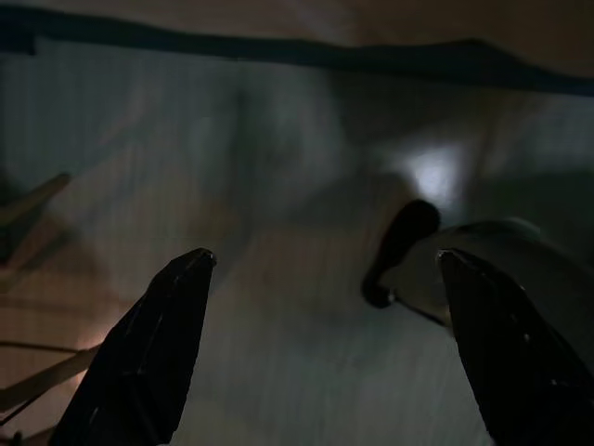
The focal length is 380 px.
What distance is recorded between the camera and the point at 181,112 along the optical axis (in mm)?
597

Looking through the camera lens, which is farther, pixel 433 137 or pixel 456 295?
pixel 433 137

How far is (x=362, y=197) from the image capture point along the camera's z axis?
1.944 feet

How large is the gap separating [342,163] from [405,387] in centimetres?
39.9

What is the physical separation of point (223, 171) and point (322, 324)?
30.4 cm

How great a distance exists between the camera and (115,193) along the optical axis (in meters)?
0.636

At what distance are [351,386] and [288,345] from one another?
0.437ft

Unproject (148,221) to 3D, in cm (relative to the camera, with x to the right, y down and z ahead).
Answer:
(-25.7, -0.1, 63.9)

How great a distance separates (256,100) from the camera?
58.2 centimetres

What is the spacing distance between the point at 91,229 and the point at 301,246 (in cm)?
36.6

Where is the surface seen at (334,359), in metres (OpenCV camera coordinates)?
(0.060, 0.237, 0.653)

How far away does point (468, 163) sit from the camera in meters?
0.567

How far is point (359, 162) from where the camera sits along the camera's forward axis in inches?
22.96

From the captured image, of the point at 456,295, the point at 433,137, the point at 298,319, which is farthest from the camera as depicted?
the point at 298,319

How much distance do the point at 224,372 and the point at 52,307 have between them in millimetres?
335

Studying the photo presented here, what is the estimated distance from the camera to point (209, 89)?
586 mm

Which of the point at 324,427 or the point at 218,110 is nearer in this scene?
the point at 218,110

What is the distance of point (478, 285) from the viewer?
3.62 inches

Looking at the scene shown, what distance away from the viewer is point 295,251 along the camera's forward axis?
62.2 cm

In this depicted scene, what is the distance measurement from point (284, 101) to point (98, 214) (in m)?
0.370

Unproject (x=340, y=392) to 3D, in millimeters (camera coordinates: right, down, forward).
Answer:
(71, 300, 664)

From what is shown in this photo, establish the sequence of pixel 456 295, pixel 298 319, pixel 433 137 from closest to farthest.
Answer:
pixel 456 295
pixel 433 137
pixel 298 319
